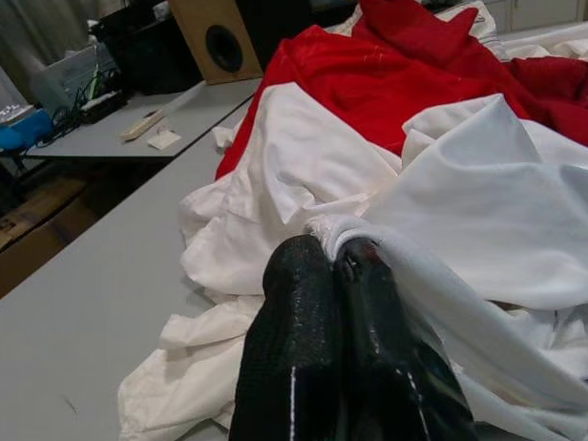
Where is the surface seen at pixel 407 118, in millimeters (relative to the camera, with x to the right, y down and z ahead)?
(95, -84, 324)

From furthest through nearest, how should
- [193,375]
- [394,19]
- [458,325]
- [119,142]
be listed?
[119,142], [394,19], [193,375], [458,325]

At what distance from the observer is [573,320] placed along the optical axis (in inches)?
8.11

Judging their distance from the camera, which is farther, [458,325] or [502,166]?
[502,166]

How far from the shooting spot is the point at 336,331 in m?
0.063

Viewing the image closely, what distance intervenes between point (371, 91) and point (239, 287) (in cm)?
21.8

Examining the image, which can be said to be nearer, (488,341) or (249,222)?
(488,341)

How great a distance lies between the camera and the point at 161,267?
18.21 inches

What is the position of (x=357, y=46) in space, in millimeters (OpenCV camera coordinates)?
(68, -184, 412)

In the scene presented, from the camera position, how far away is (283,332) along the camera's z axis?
0.060 metres

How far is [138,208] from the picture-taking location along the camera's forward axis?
623 millimetres

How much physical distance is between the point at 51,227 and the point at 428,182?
1.305 m

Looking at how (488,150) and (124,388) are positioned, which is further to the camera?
(124,388)

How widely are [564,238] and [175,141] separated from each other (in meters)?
0.737

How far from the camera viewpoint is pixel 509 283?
205 mm

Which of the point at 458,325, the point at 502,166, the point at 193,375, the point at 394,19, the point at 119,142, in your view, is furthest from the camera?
the point at 119,142

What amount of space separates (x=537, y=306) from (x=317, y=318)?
18.6cm

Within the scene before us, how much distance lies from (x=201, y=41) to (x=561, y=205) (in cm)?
98.7

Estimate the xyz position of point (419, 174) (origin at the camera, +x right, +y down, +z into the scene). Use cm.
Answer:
(6.8, -2.4, 20.8)

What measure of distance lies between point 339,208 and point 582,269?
147 mm

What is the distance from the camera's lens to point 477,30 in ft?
1.430

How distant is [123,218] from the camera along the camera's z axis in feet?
2.023

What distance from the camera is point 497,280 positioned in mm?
207
